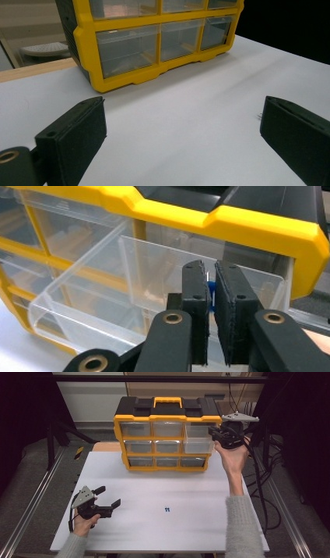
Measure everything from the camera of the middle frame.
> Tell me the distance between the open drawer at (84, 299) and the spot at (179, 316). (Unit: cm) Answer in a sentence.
The actual distance between the open drawer at (84, 299) and the spot at (179, 316) is close to 9.9 cm.
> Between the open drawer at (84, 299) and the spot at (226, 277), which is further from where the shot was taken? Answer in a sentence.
Given the spot at (226, 277) and the open drawer at (84, 299), the farther one from the lens is the open drawer at (84, 299).
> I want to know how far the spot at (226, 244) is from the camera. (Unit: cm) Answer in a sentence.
From where the picture was taken, the spot at (226, 244) is about 15.8 cm away.
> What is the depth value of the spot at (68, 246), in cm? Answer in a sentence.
The camera sees the spot at (68, 246) at a depth of 25.4 cm.
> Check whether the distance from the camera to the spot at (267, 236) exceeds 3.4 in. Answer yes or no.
Yes.
